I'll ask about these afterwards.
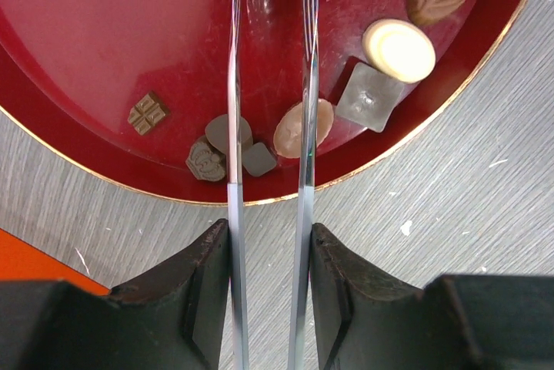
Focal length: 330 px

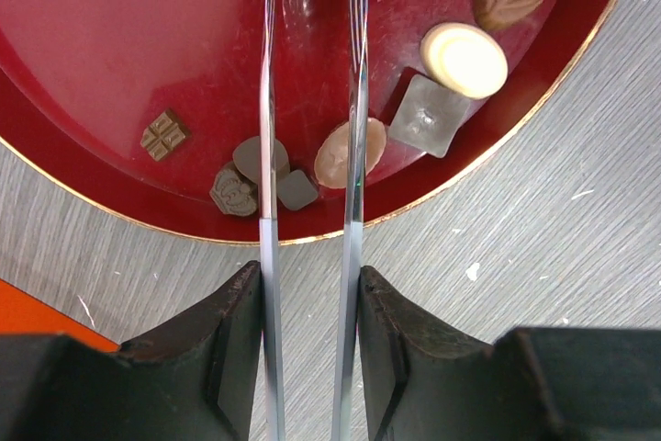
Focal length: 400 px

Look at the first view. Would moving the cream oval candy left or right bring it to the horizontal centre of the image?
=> left
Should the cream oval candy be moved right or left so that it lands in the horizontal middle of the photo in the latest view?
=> left
